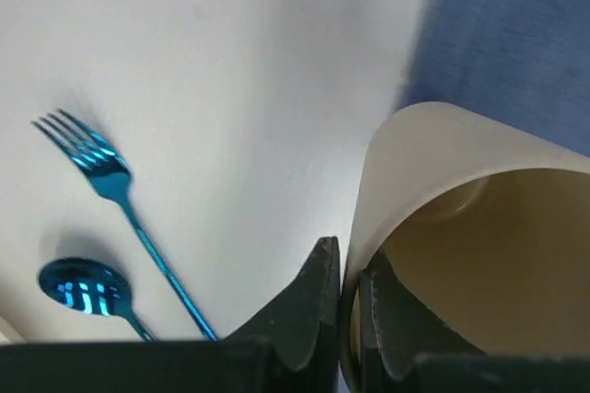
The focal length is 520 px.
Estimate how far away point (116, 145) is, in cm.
28.0
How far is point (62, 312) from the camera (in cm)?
30.9
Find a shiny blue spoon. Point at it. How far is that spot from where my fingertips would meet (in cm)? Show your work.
Where the fingertips would meet: at (350, 249), depth ≈ 14.9 cm
Shiny blue spoon: at (82, 284), depth ≈ 27.9 cm
Forward = object depth - fingertip depth = 27.9 - 14.9 = 13.0 cm
Right of the fingertips ≈ -14.6 cm
Down from the fingertips ≈ 3.6 cm
Total distance = √(forward² + right² + down²) = √(13.0² + (-14.6)² + 3.6²) = 19.9 cm
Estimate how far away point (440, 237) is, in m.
0.24
